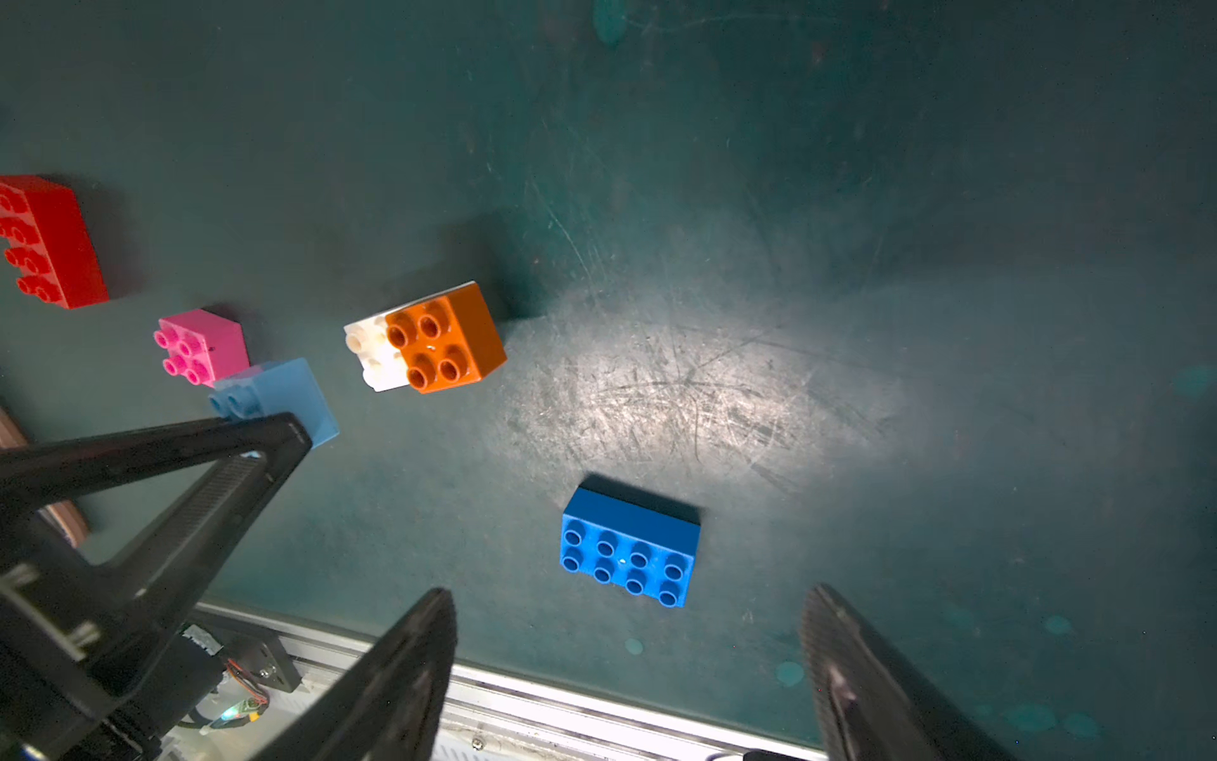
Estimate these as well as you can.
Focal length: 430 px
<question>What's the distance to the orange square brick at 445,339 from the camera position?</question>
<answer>around 16.0 centimeters</answer>
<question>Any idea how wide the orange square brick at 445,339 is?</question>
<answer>around 3.7 centimeters</answer>
